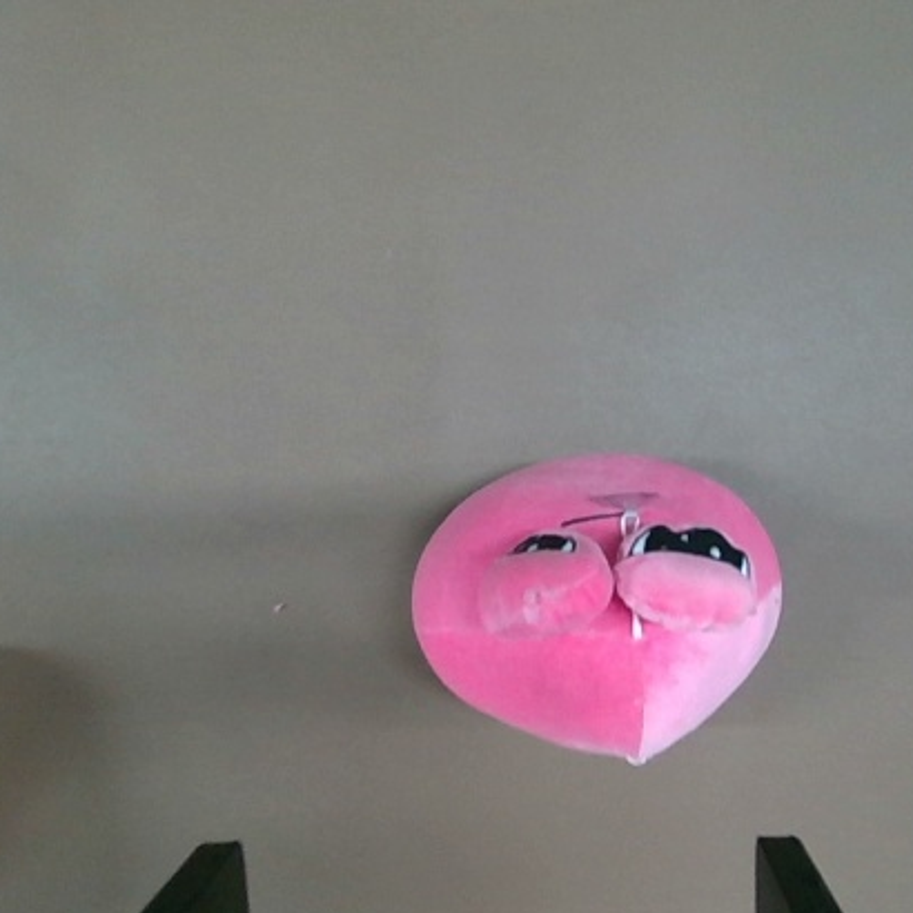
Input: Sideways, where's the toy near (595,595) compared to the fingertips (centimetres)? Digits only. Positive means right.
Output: 2.6
